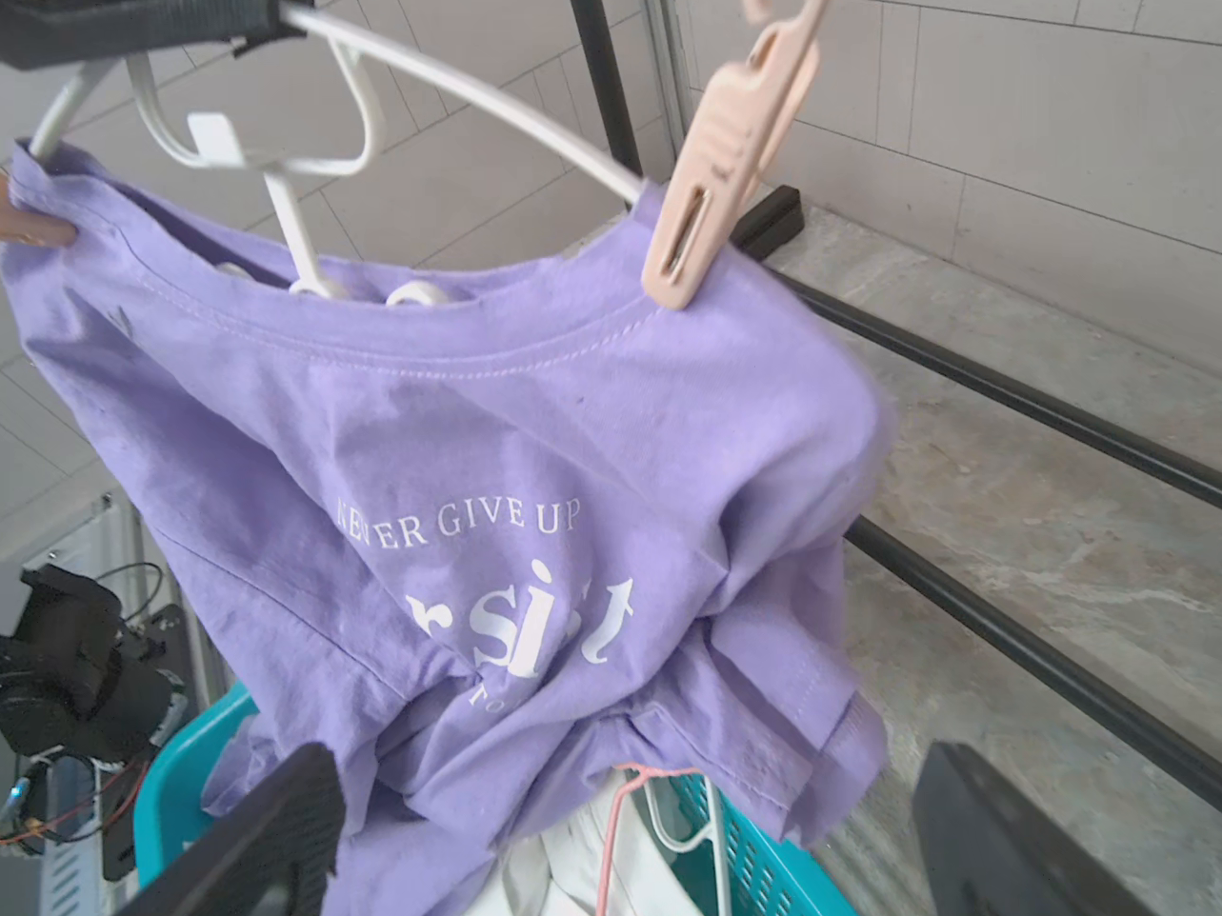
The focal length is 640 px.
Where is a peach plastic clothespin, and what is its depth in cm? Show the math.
Location: (752, 100)
Endpoints: (696, 110), (780, 141)
Apparent span = sqrt((780 - 696)**2 + (141 - 110)**2) = 90 px
Physical span ~ 1.8 cm
Depth = focal length * physical span / apparent span = 640 * 1.8 / 90 = 12.8 cm
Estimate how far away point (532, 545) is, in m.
0.25
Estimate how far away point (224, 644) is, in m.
0.29
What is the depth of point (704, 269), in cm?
15.4
